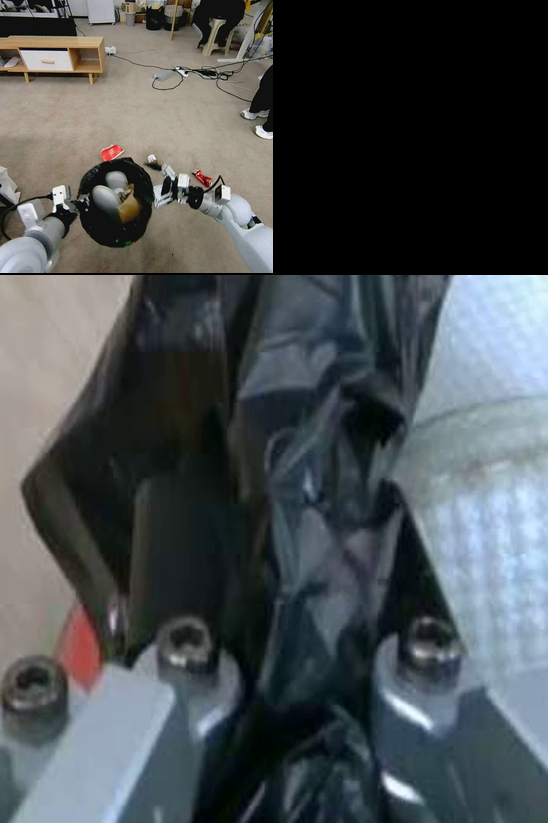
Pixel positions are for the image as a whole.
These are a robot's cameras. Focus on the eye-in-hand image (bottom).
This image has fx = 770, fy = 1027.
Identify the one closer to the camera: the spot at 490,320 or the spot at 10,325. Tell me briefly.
Looks like the spot at 490,320.

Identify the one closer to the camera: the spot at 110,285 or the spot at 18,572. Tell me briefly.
Looks like the spot at 18,572.

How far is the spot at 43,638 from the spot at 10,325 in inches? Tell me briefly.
Estimated: 7 inches.

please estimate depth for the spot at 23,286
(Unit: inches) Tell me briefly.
Maybe 22 inches.

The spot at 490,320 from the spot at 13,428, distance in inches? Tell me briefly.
approx 17 inches

